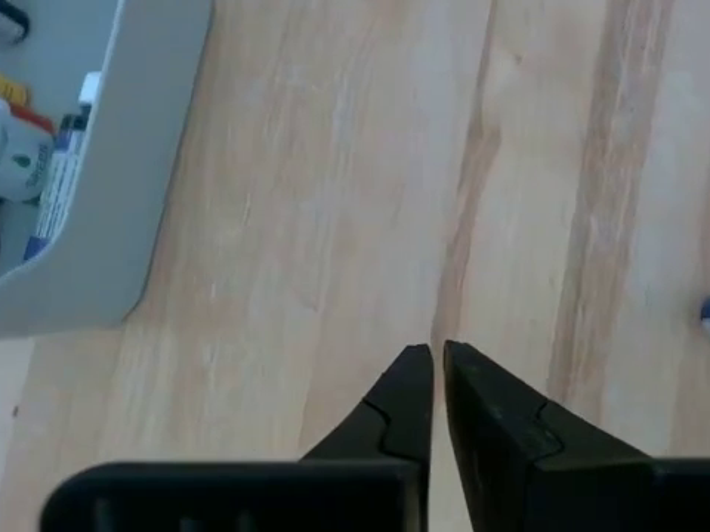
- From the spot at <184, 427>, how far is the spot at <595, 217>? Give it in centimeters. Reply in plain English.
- Going straight from the spot at <184, 427> to the spot at <595, 217> covers 19.6 centimeters.
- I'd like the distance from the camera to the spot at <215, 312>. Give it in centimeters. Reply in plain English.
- The spot at <215, 312> appears at a camera distance of 21.9 centimeters.
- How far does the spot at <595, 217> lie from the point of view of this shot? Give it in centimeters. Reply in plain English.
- The range from the camera to the spot at <595, 217> is 18.3 centimeters.
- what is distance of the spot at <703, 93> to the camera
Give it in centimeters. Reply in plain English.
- Looking through the camera, the spot at <703, 93> is about 17.9 centimeters away.
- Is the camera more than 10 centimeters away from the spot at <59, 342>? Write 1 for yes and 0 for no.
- 1
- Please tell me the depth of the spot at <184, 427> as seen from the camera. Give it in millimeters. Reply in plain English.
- The distance between the lens and the spot at <184, 427> is 215 millimeters.
